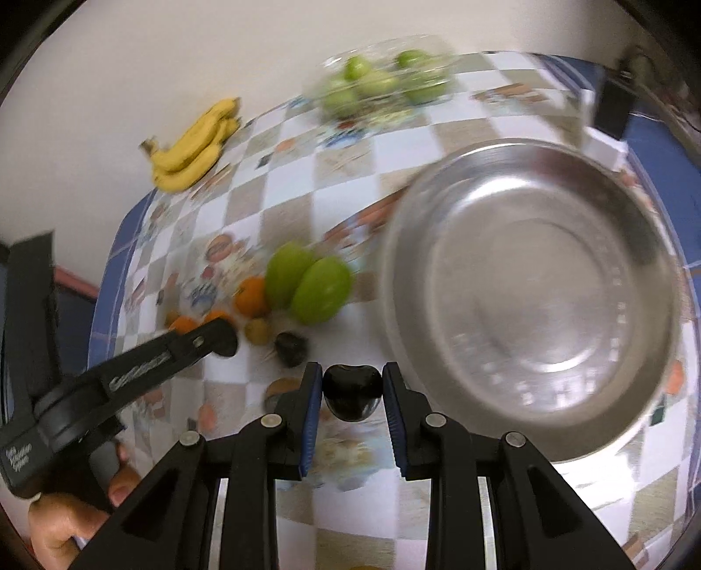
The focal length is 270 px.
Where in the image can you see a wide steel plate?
(656,245)

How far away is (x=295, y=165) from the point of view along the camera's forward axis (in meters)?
0.285

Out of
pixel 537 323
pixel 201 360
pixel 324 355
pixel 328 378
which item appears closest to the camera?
pixel 328 378

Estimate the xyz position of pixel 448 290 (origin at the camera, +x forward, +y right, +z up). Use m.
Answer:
(0.180, 0.070, 0.008)

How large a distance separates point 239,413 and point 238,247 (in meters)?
0.176

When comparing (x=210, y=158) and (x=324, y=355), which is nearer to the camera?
(x=324, y=355)

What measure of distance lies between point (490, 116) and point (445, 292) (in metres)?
0.213

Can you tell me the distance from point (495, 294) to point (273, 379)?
187 mm

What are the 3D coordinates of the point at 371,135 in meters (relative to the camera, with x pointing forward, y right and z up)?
(0.255, 0.025, 0.183)

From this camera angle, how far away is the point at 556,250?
156 millimetres

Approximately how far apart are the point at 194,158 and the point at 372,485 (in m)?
0.517

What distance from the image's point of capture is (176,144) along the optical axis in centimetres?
35.6

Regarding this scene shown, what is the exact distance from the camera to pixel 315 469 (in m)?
0.177

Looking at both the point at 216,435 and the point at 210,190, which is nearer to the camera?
the point at 216,435

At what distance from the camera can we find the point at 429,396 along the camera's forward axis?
139 mm

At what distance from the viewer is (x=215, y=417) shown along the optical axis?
0.227 m

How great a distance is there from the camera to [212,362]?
24.9 cm

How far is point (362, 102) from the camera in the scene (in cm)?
25.1
